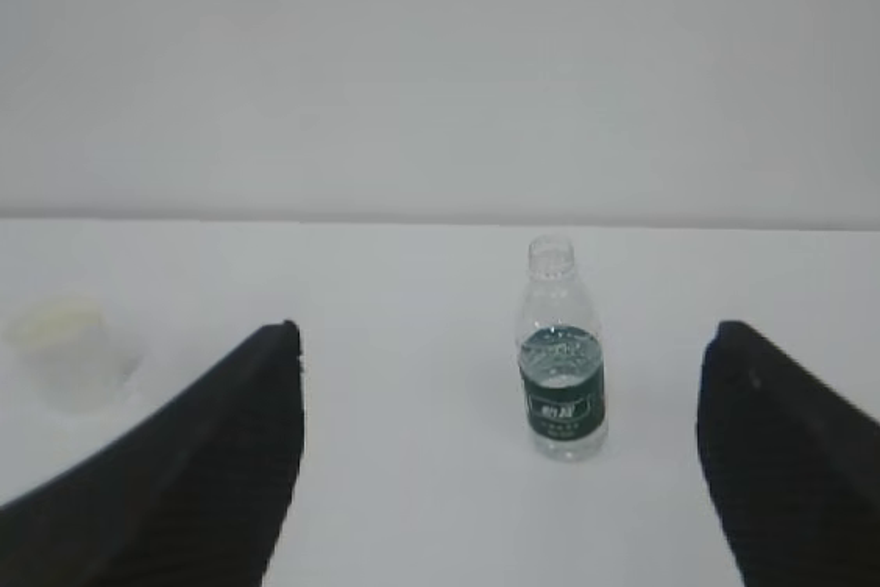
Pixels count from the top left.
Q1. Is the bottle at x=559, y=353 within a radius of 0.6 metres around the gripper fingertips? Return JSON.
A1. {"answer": true}

